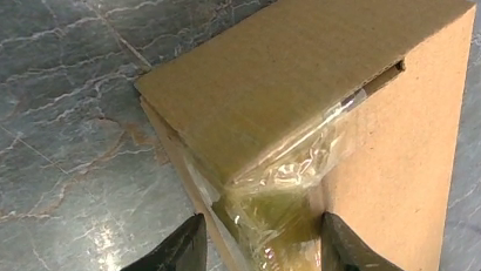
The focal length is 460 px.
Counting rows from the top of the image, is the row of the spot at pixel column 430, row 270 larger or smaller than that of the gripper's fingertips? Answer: Larger
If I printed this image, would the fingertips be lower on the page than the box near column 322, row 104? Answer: Yes
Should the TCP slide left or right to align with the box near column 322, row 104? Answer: Right
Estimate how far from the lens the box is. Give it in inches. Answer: Roughly 4.5 inches
